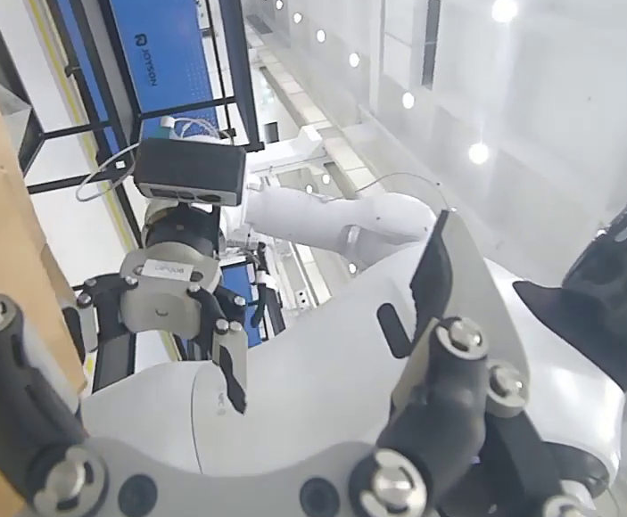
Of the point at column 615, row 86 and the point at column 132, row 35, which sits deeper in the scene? The point at column 615, row 86
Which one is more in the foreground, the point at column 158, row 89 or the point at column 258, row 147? The point at column 258, row 147
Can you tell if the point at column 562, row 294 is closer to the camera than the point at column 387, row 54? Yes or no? Yes
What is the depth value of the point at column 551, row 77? 4.70 m
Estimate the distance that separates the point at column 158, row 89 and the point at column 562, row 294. 2.96 m
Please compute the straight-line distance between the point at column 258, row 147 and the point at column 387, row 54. 5.45 m
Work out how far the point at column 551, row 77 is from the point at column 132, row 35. 4.30 m
